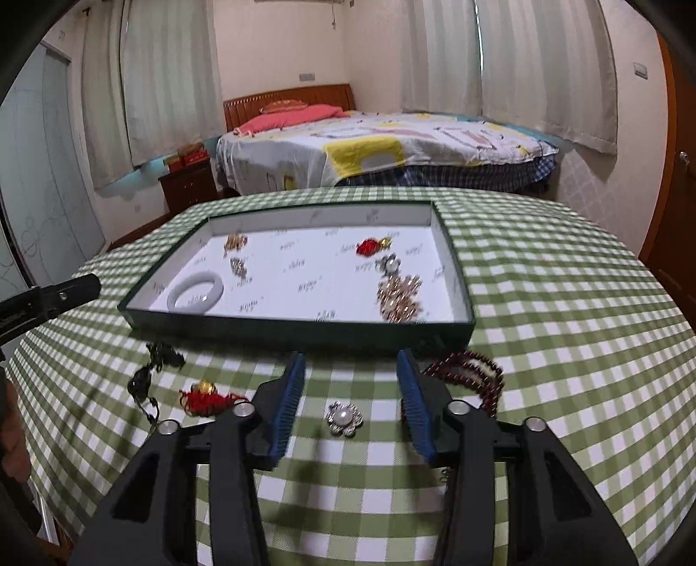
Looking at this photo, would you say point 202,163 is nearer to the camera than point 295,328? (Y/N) N
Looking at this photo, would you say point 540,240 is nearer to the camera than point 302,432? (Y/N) N
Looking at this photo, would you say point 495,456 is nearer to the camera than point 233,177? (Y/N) Y
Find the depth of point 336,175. Approximately 54.3 cm.
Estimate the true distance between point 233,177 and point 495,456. Close to 192.2 cm.
